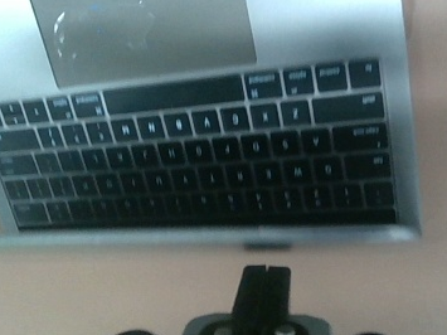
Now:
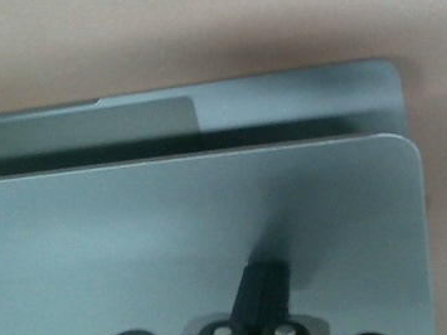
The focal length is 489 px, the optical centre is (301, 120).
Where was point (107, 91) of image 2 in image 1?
out of view
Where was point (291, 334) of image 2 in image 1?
on the gripper
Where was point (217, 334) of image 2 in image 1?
on the gripper
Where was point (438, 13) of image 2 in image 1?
out of view
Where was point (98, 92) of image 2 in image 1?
out of view
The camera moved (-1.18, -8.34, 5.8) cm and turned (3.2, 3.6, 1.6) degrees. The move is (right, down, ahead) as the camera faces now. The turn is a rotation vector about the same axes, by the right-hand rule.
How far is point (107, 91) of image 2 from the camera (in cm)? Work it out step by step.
Same point in image 1: out of view, so can't triangulate
Estimated depth ≈ 21.0 cm
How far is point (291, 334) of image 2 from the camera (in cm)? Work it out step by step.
Same point in image 1: it moves with the camera, so can't triangulate
Estimated depth ≈ 11.6 cm
